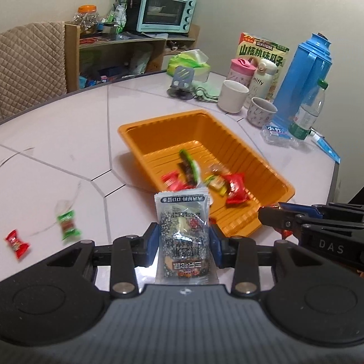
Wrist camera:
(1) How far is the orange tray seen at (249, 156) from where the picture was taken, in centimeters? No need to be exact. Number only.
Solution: 39
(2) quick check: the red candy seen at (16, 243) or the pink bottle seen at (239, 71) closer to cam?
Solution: red candy
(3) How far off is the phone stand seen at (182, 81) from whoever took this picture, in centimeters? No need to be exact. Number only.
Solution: 58
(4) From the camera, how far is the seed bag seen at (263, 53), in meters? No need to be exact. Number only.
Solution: 0.63
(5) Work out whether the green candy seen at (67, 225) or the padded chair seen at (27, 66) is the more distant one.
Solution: padded chair
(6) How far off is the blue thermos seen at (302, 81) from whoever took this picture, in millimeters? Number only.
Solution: 487
